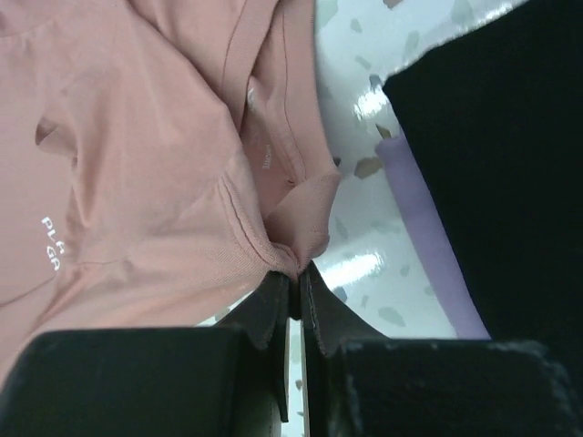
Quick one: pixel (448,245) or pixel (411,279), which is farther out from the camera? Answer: Pixel (411,279)
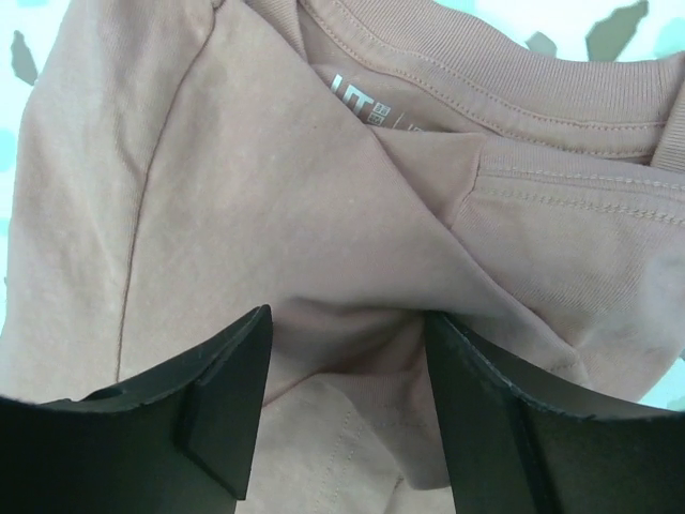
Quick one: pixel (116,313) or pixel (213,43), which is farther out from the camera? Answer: Pixel (116,313)
